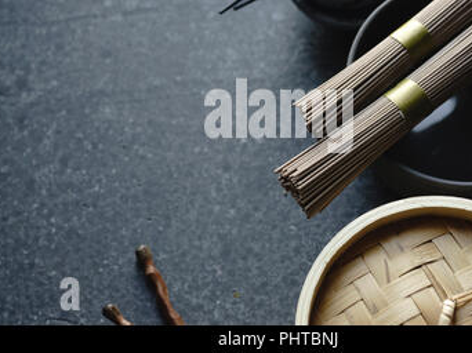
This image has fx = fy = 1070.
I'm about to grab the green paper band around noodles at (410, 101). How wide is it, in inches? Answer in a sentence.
From the image, the width of the green paper band around noodles at (410, 101) is estimated at 1.0 in.
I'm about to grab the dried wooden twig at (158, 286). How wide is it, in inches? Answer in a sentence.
From the image, the width of the dried wooden twig at (158, 286) is estimated at 0.3 in.
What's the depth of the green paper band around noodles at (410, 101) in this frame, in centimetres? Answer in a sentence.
The green paper band around noodles at (410, 101) sits 63.8 cm from the camera.
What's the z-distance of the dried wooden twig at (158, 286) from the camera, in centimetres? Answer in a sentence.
Seen from the camera, the dried wooden twig at (158, 286) lies at a depth of 73.0 cm.
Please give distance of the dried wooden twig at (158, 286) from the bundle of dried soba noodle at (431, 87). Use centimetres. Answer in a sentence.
From the dried wooden twig at (158, 286) to the bundle of dried soba noodle at (431, 87) it is 23.7 cm.
